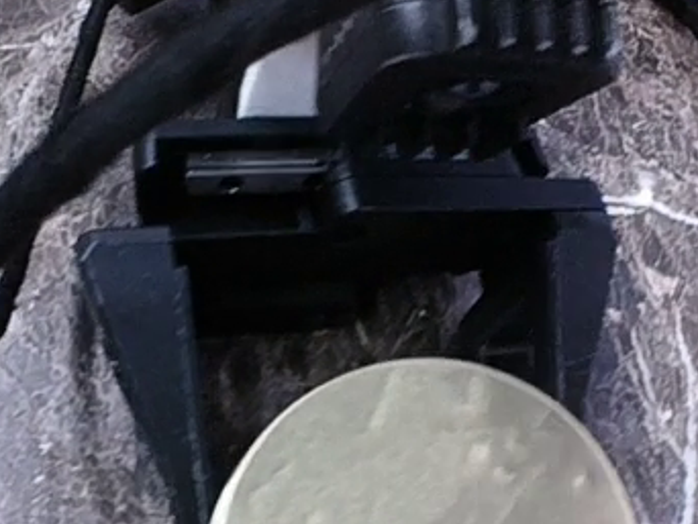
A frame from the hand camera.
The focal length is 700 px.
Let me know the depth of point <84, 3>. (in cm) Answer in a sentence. Relative to the camera, point <84, 3> sits at a depth of 26.8 cm.
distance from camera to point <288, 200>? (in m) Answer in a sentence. From where the picture was taken, point <288, 200> is about 0.164 m away.
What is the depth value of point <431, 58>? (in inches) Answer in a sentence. In camera coordinates, point <431, 58> has a depth of 3.3 in.
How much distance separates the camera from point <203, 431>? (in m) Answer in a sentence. Seen from the camera, point <203, 431> lies at a depth of 0.133 m.
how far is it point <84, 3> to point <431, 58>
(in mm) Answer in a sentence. The actual distance between point <84, 3> and point <431, 58> is close to 236 mm.
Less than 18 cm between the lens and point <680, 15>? no
